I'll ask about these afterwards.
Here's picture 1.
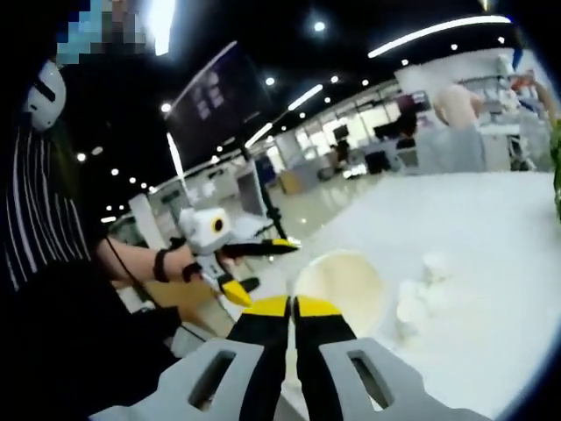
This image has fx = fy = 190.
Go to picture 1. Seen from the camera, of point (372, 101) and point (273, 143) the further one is point (273, 143).
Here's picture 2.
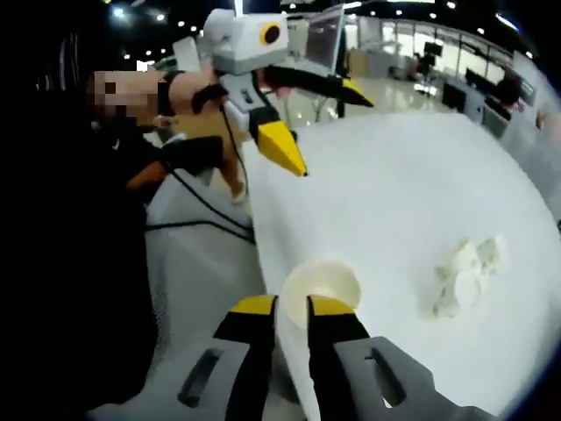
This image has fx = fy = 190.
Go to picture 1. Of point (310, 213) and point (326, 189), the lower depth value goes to point (310, 213).
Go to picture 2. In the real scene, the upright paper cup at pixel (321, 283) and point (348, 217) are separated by 0.17 metres, point to point.
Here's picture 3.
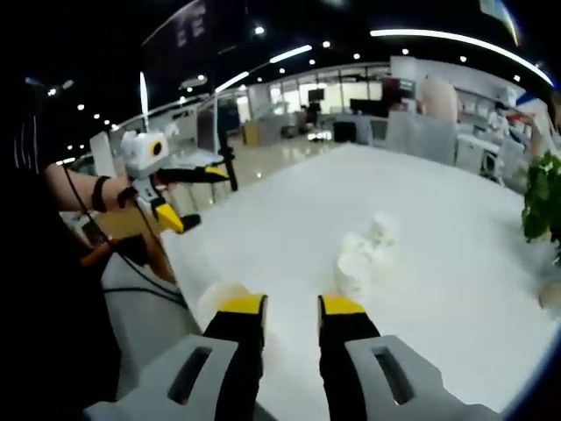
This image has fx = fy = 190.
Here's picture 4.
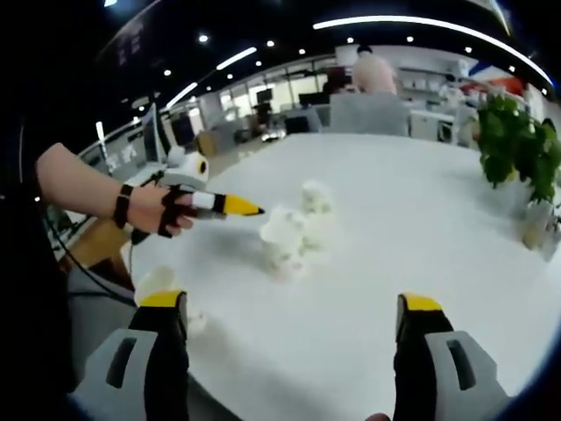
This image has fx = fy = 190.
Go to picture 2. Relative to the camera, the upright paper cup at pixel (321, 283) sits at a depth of 0.17 metres.
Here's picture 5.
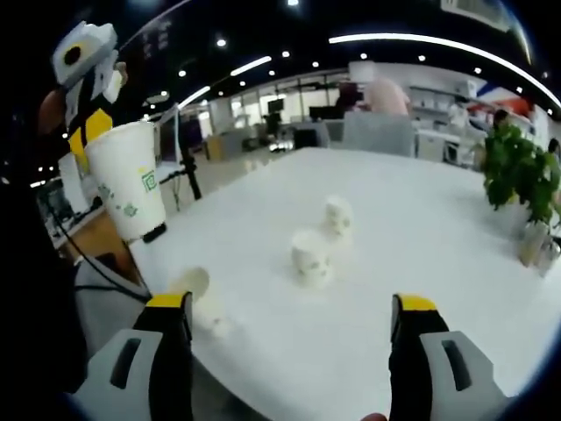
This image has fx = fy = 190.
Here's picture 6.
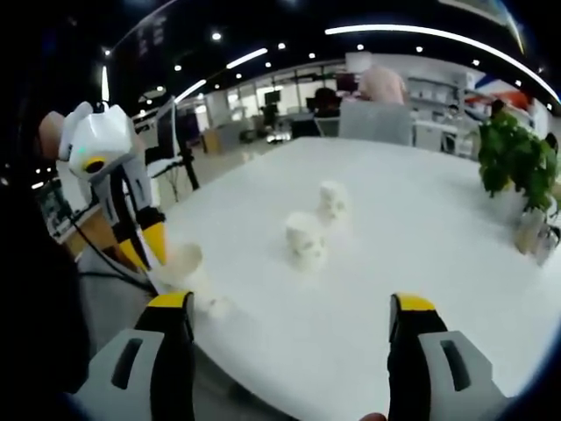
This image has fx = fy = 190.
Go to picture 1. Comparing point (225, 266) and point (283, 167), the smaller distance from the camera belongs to point (225, 266).
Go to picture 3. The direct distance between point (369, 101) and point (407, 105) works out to 2.04 metres.
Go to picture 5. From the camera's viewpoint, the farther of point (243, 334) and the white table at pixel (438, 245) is the white table at pixel (438, 245).
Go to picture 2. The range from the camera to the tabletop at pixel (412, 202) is 0.31 metres.
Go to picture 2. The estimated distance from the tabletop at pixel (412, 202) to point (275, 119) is 0.31 metres.
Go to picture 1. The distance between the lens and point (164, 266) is 0.29 metres.
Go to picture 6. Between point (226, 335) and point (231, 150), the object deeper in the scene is point (231, 150).
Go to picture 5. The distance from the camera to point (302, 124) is 4.27 metres.
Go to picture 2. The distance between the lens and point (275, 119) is 0.16 metres.
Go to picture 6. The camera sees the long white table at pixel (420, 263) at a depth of 0.26 metres.
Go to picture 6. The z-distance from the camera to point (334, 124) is 1.76 metres.
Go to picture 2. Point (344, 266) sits 0.17 metres from the camera.
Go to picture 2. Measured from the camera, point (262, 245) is 0.31 metres away.
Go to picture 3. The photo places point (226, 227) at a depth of 0.52 metres.
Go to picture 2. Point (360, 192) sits 0.35 metres from the camera.
